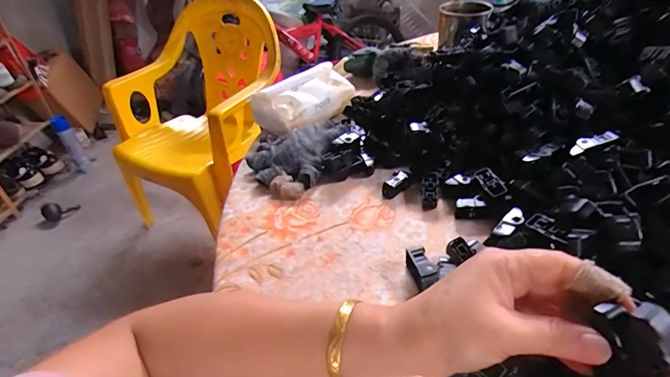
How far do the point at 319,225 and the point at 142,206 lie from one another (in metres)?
1.225

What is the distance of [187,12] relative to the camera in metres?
1.357

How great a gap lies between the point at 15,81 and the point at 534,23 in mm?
1711

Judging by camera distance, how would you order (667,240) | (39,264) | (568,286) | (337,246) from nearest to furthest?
(568,286) < (667,240) < (337,246) < (39,264)

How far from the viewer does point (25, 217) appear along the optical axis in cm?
151.7

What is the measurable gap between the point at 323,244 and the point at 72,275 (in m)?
1.325

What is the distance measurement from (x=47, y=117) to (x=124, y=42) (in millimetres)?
744

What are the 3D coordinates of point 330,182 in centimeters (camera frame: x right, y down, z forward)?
(-0.5, -0.7, 48.3)

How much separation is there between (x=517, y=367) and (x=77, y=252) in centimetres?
151.4

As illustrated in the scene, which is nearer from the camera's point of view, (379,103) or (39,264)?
(379,103)

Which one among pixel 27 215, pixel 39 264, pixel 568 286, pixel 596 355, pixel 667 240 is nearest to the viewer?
pixel 596 355

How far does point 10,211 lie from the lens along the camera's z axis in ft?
4.926

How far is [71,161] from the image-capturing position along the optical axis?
5.693 feet

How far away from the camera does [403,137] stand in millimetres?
494

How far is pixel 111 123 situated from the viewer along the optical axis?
1977 mm

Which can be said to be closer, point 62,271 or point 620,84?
point 620,84

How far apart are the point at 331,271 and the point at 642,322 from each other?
247mm

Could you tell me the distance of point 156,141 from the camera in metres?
1.362

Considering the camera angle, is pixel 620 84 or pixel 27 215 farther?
pixel 27 215

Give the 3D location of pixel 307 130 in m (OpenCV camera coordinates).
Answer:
(-0.038, -0.079, 0.537)

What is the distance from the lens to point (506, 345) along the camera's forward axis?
20.8 cm

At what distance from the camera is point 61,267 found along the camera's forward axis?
1.354 m

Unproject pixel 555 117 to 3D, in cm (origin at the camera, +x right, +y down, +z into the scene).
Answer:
(23.8, -7.7, 41.8)
